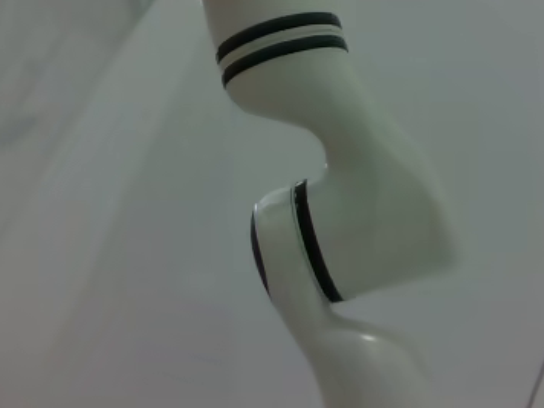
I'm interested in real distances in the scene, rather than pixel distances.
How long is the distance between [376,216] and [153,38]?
0.431 m

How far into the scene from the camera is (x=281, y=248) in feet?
1.270

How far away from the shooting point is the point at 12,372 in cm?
74.2

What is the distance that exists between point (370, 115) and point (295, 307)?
0.284 feet

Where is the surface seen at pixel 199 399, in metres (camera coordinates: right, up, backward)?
(-0.056, -0.153, -0.735)

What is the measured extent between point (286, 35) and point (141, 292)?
401 millimetres

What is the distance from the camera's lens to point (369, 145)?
38.0 cm

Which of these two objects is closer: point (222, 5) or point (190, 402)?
point (222, 5)

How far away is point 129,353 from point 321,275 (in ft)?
1.274

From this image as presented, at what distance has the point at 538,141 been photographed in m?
0.740

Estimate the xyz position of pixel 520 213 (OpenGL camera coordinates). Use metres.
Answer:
(0.200, -0.008, -0.736)

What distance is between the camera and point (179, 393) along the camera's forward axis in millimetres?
736

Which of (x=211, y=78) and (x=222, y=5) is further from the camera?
(x=211, y=78)

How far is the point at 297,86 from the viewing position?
0.383 meters

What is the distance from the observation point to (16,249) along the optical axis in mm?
751

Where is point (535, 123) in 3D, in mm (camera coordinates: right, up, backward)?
(215, 66, -742)

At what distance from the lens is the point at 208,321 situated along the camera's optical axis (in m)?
0.740

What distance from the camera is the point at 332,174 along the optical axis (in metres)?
0.384

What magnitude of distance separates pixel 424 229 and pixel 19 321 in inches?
17.93

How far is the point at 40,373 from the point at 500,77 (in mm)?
435

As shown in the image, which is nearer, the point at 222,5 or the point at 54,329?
the point at 222,5
